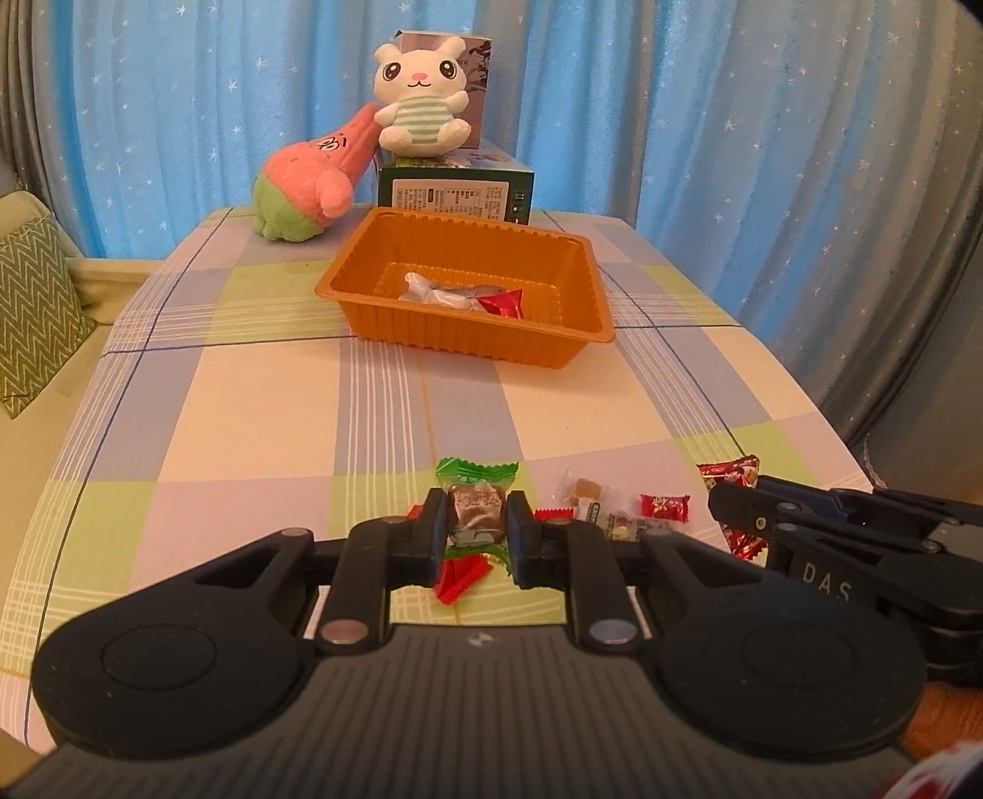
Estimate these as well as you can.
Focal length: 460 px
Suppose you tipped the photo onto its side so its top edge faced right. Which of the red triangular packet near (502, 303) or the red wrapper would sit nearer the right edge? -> the red triangular packet
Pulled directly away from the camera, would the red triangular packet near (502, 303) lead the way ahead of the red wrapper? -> yes
